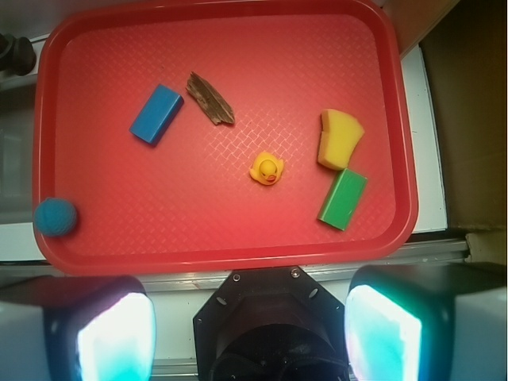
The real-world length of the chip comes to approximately 7.0 cm.
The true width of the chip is 2.6 cm.
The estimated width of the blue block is 3.2 cm.
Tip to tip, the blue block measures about 6.2 cm.
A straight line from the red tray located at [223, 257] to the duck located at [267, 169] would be 10.2 cm long.
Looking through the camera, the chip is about 28.3 cm away.
